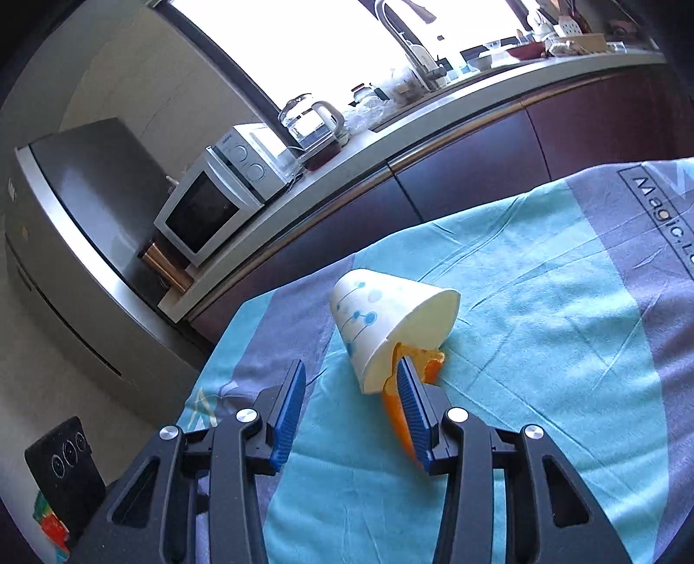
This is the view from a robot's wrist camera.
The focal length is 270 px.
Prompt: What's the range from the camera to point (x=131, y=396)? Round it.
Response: The depth of point (x=131, y=396) is 0.91 m.

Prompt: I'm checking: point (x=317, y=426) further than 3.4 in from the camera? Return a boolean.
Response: True

